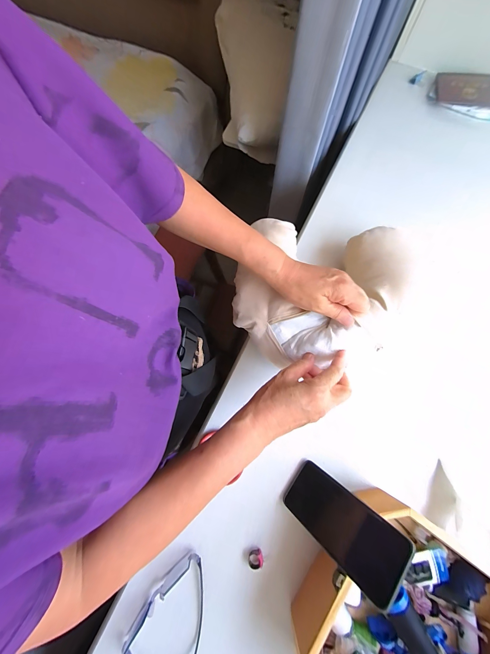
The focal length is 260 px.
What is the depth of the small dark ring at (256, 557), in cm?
37.7
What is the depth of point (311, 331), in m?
0.362
